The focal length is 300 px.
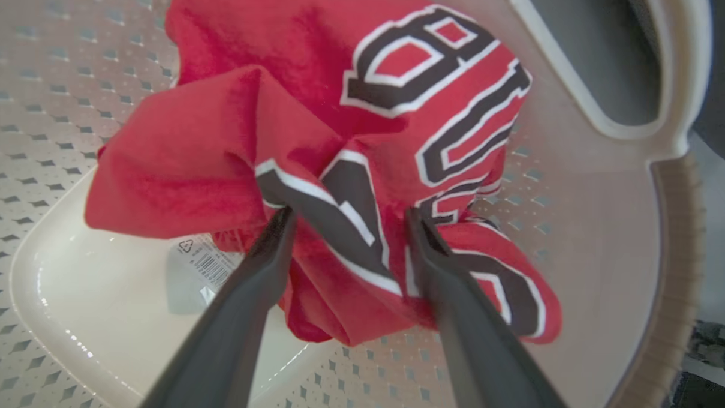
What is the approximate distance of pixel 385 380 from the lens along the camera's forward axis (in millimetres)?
159

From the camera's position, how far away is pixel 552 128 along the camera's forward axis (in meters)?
0.106

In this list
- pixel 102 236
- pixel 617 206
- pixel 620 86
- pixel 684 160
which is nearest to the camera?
pixel 684 160

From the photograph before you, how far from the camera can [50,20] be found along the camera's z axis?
0.092 metres

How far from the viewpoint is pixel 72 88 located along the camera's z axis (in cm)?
12.1

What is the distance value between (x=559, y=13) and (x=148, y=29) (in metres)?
0.343

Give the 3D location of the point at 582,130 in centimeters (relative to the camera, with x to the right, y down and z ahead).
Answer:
(7.6, -2.5, 9.9)

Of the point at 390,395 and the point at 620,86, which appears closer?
the point at 390,395

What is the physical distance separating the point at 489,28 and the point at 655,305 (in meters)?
0.106

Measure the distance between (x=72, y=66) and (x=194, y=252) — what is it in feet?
0.404

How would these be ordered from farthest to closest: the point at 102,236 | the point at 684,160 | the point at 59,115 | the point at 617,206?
the point at 102,236
the point at 59,115
the point at 617,206
the point at 684,160

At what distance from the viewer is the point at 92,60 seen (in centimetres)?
11.7

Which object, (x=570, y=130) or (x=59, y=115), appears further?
(x=59, y=115)

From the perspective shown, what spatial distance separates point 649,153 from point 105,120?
23.8cm

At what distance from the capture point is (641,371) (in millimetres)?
89

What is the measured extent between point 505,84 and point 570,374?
10.4cm

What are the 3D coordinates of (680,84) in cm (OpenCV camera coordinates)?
(8.5, -3.2, 7.3)

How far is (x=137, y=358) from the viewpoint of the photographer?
0.620 ft

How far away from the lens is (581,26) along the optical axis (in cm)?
27.3

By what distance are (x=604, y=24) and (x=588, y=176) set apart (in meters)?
0.271

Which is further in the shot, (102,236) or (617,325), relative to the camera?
(102,236)

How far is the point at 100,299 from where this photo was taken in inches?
7.19

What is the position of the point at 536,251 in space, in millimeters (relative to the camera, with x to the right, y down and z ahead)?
(77, 21, 129)
